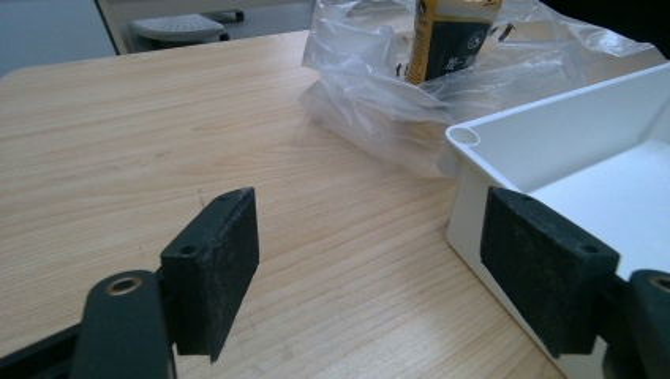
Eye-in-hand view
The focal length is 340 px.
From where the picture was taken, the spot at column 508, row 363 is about 18.0 centimetres away.
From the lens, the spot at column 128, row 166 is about 27.1 centimetres away.
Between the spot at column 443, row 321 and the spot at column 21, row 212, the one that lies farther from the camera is the spot at column 21, row 212.
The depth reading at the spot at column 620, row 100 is 26.3 centimetres.
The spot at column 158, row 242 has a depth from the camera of 22.2 centimetres.
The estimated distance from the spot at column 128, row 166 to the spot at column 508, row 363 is 29.3 centimetres.
